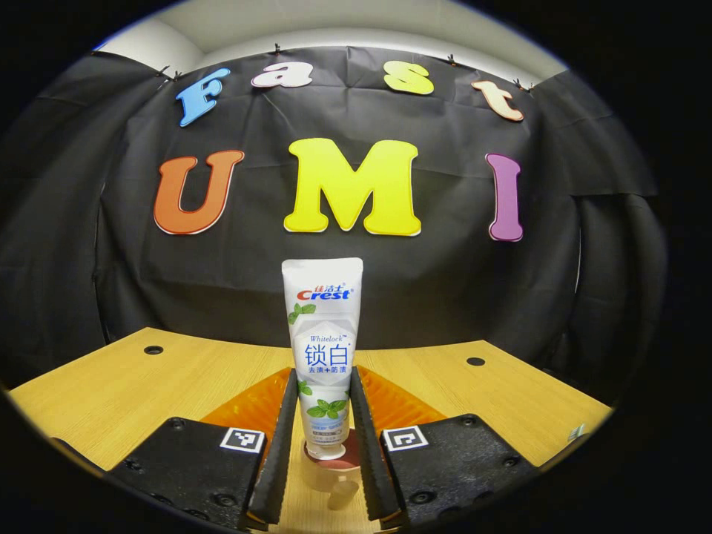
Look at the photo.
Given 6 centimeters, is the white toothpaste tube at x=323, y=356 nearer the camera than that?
no
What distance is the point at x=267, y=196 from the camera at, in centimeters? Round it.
55 centimeters
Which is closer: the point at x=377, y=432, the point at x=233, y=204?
the point at x=377, y=432
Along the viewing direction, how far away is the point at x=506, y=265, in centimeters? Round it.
61 centimeters
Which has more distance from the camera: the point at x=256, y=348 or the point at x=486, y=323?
the point at x=486, y=323
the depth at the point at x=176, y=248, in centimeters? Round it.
51 centimeters
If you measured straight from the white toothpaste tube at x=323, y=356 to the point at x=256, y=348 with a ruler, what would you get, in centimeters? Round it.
52 centimeters
